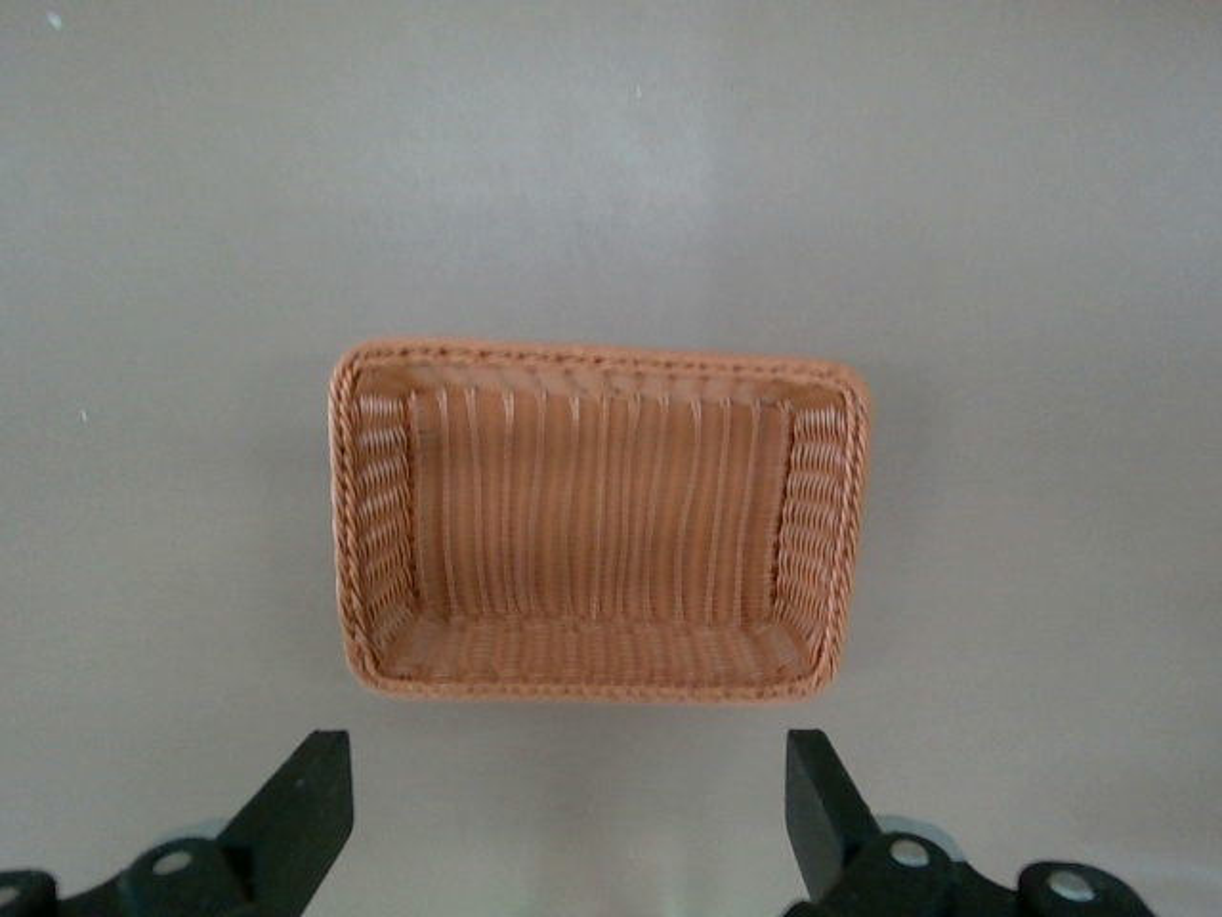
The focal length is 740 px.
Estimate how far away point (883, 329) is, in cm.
52.9
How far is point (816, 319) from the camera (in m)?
0.53
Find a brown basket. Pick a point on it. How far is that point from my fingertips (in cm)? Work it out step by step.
Where the fingertips would meet: at (570, 746), depth ≈ 16.4 cm
Brown basket: at (569, 520), depth ≈ 54.3 cm
Ahead = object depth − fingertip depth = 54.3 − 16.4 = 37.9 cm
Right of the fingertips ≈ -2.4 cm
Down from the fingertips ≈ -2.3 cm
Total distance = √(ahead² + right² + down²) = √(37.9² + (-2.4)² + (-2.3)²) = 38.0 cm
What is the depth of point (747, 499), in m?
0.55
